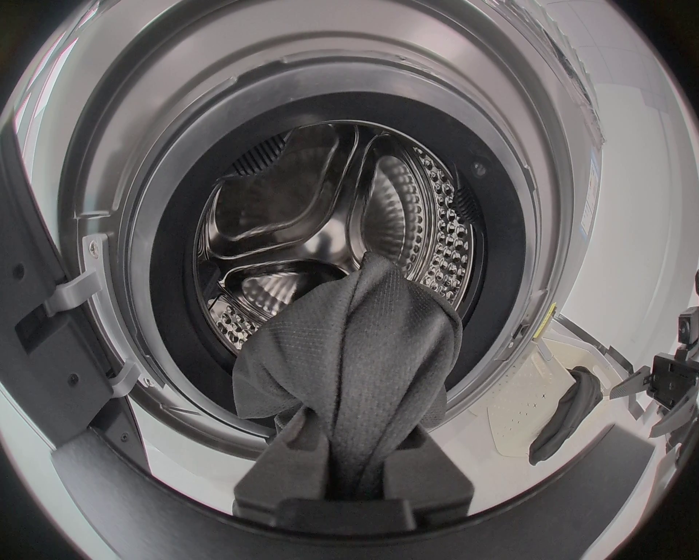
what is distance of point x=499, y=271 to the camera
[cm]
16 cm

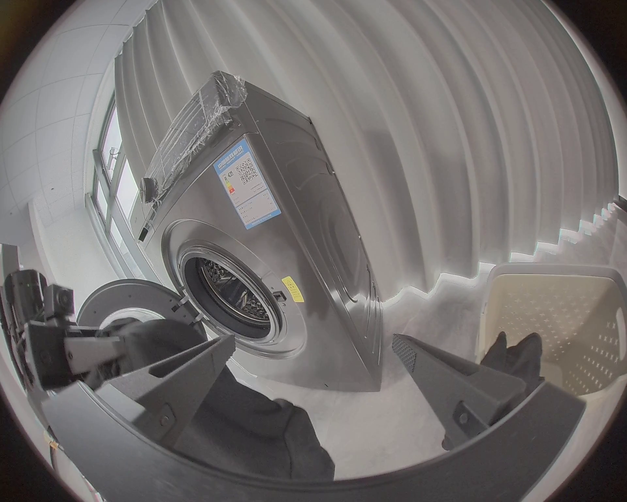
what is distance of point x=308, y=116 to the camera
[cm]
47 cm

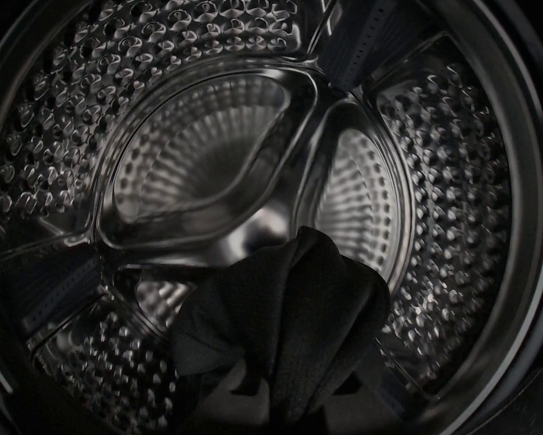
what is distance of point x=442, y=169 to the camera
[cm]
17 cm

